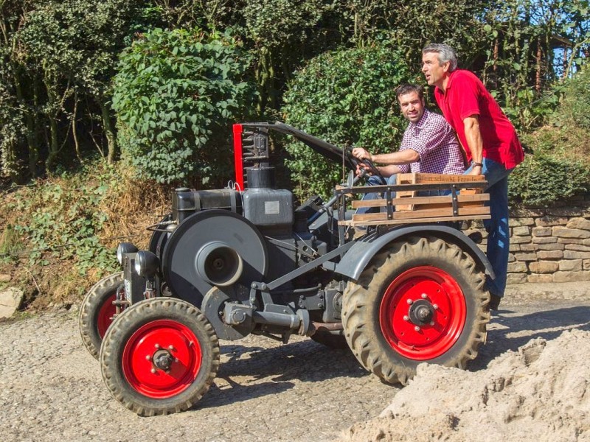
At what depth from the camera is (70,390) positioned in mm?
5121

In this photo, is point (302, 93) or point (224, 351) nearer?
point (224, 351)

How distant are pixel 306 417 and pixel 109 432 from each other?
3.71ft

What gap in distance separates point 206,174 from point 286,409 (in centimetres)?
485

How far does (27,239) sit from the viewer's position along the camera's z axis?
8.91m

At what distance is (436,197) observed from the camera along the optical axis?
4926mm

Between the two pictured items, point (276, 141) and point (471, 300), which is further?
point (276, 141)

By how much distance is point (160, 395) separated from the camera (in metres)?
4.54

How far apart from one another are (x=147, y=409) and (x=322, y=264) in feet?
4.99

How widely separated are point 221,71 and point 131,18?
208 centimetres

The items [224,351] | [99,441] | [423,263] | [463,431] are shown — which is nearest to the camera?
[463,431]

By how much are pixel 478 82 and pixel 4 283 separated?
5.59 metres

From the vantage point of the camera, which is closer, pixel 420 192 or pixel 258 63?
pixel 420 192

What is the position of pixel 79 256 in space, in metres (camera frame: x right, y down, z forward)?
(-2.49, 0.41, 8.62)

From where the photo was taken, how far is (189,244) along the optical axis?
485cm

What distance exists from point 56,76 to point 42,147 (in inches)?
49.8

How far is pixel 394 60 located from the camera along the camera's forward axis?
362 inches

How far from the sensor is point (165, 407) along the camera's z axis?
4.49m

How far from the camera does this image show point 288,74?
10492 mm

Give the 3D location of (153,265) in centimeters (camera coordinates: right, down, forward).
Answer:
(-89, 28, 472)

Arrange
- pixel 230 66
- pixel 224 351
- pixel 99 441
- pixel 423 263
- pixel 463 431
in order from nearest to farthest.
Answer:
pixel 463 431 → pixel 99 441 → pixel 423 263 → pixel 224 351 → pixel 230 66

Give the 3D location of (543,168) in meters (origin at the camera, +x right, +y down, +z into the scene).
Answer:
(2.89, -0.61, 8.69)

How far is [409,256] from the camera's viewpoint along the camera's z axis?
4.88 m
